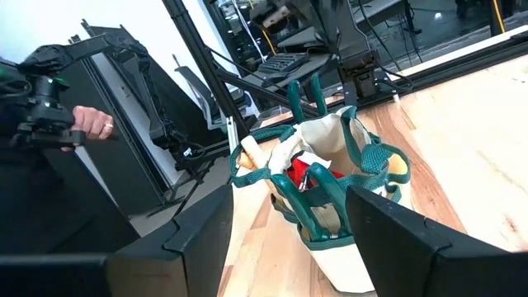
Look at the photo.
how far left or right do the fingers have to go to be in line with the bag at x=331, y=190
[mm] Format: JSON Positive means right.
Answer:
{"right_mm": 36}
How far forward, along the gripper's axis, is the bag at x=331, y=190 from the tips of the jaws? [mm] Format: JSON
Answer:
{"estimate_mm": 85}
